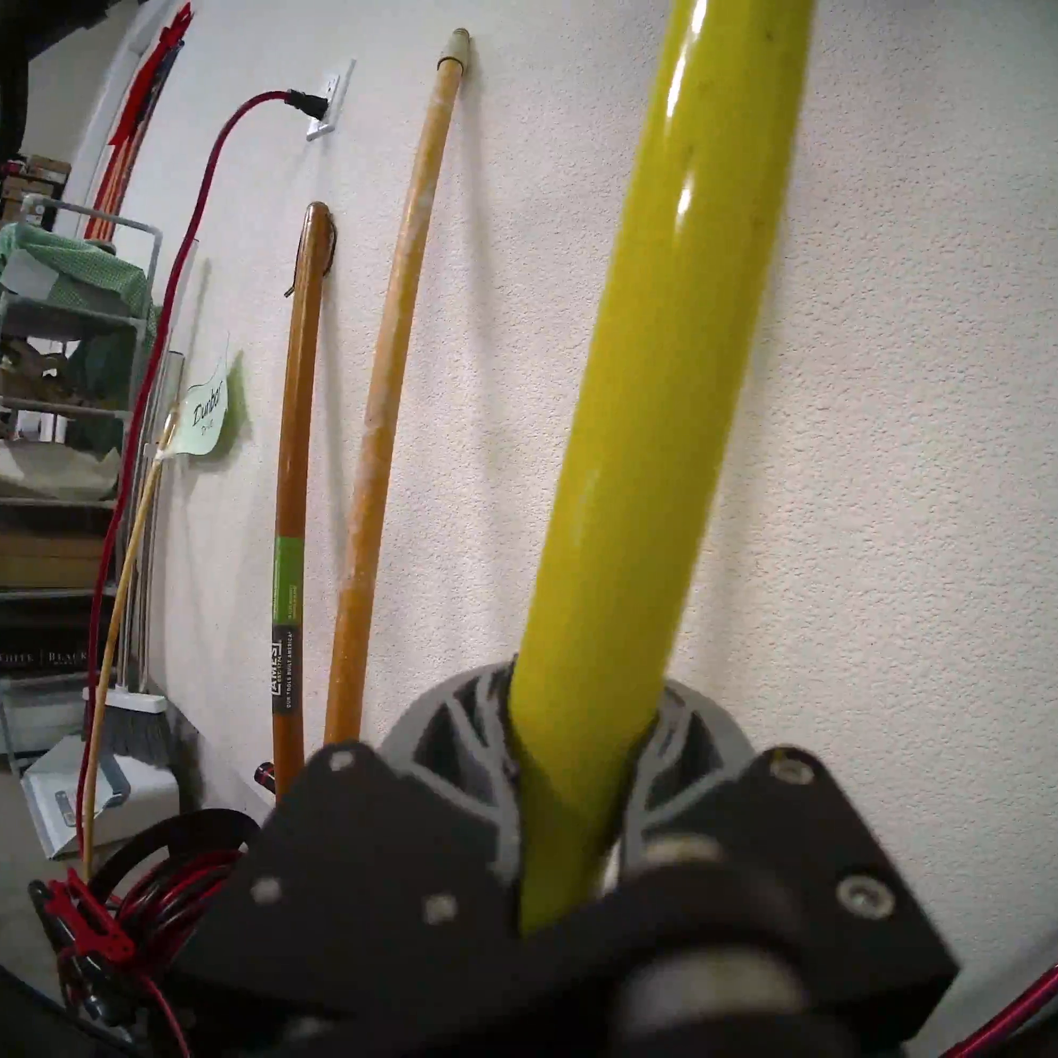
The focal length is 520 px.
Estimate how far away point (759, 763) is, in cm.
7.8
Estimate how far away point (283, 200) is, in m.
0.672
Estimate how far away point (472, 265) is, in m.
0.481
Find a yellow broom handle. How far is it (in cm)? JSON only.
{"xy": [705, 196], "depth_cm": 8.2}
